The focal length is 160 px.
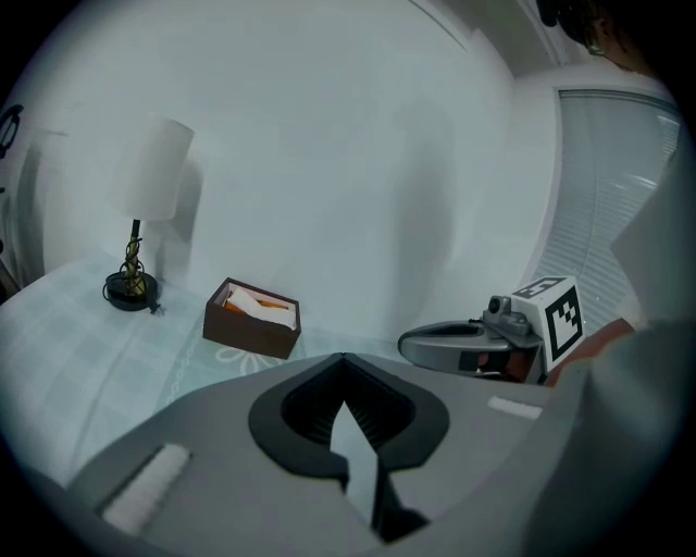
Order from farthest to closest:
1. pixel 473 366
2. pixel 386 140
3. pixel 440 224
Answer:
1. pixel 440 224
2. pixel 386 140
3. pixel 473 366

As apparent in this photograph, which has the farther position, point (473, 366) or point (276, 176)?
point (276, 176)

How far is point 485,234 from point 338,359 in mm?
778

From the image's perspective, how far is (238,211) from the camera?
1.082 ft

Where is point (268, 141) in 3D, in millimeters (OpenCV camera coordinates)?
(-184, -313, 292)

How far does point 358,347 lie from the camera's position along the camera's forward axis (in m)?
0.536

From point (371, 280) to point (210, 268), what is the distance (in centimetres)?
46.3

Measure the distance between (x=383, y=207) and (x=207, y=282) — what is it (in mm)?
529

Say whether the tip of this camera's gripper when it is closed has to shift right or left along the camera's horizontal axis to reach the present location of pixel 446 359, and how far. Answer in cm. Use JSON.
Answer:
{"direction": "right", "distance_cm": 7.9}

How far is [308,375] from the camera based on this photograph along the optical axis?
0.072 metres

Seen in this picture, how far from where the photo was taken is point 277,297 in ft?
1.358

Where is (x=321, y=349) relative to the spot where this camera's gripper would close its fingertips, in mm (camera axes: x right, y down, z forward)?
(-85, 154, 336)

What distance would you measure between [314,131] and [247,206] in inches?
9.61

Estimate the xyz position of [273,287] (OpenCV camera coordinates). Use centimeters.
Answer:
(-20.5, 2.8, 42.7)

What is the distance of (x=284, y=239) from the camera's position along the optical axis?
0.392 meters

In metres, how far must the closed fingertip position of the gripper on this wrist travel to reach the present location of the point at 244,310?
0.278

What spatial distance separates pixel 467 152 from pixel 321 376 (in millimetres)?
801

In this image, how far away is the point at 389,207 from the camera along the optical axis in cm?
45.3

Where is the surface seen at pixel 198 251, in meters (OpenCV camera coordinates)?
(-0.372, -0.065, 0.322)

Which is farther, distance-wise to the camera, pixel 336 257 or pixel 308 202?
pixel 336 257

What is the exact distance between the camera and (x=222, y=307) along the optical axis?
0.267 metres

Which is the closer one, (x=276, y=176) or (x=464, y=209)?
(x=276, y=176)

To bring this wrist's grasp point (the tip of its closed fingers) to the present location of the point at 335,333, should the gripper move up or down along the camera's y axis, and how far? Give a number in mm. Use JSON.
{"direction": "down", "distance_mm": 141}

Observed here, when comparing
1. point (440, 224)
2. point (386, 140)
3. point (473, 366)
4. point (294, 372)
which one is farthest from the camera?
point (440, 224)

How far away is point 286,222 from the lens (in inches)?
14.94

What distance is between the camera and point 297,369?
7.9 centimetres

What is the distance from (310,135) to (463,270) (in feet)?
2.299
